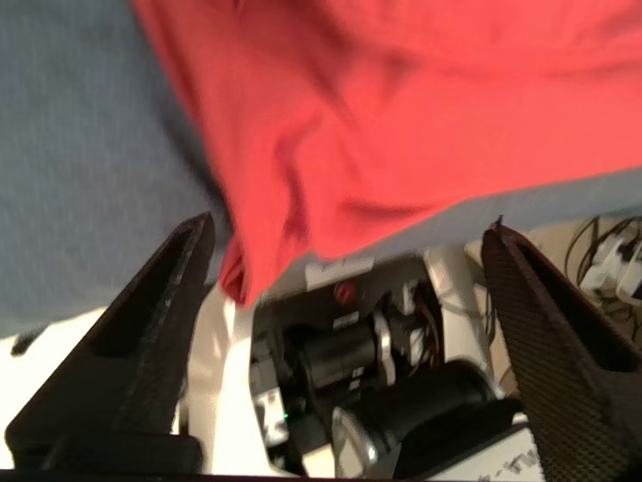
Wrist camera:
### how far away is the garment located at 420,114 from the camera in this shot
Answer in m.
From where the picture was taken, the garment located at 420,114 is about 0.195 metres away.

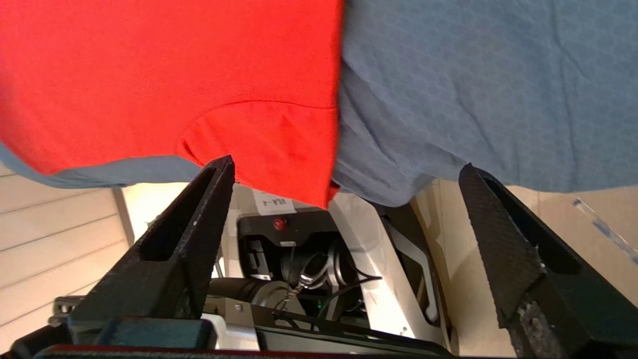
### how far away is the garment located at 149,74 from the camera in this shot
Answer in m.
From where the picture was taken, the garment located at 149,74 is about 0.282 metres away.

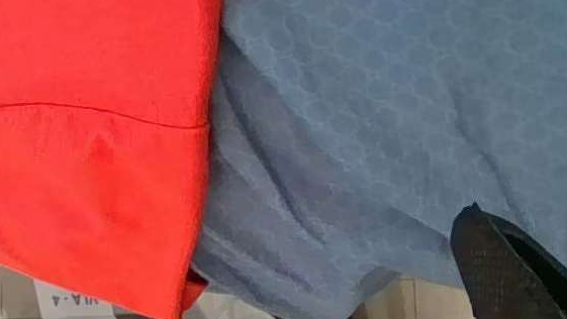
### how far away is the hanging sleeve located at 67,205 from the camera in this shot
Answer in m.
From where the picture was taken, the hanging sleeve located at 67,205 is about 0.249 metres away.

